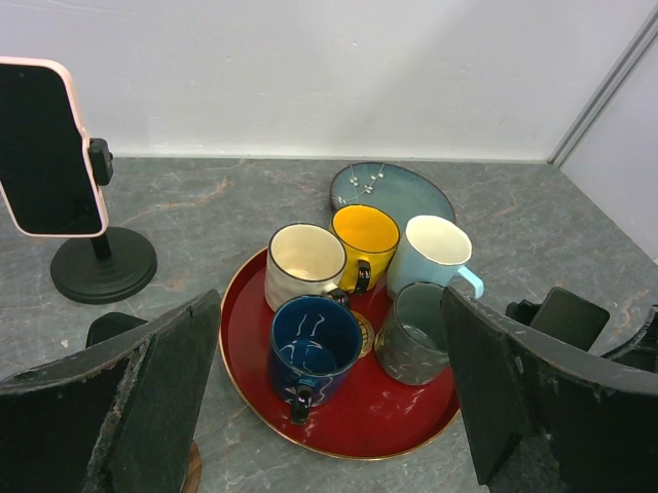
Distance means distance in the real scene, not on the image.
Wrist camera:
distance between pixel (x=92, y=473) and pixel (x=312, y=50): 656 mm
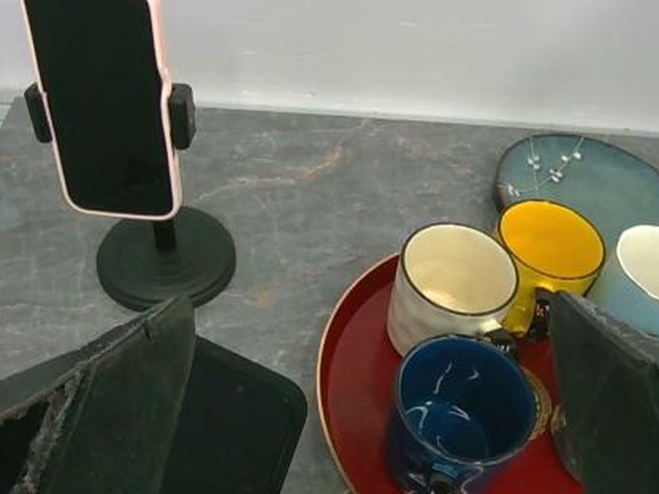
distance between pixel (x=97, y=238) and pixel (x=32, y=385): 483 mm
